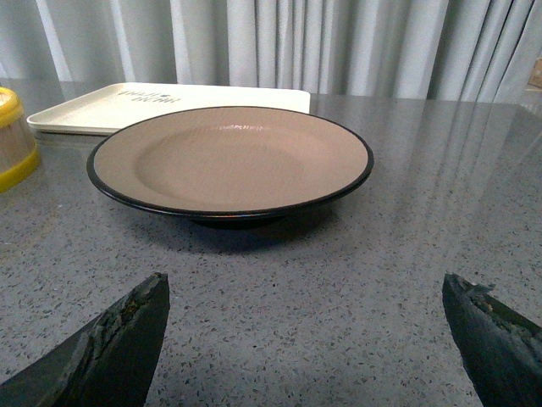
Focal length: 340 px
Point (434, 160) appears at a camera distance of 38.7cm.
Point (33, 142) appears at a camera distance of 35.2cm.
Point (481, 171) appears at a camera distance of 36.2cm.
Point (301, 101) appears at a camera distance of 57.3cm.
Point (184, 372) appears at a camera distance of 15.6cm.
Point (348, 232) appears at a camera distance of 25.6cm.
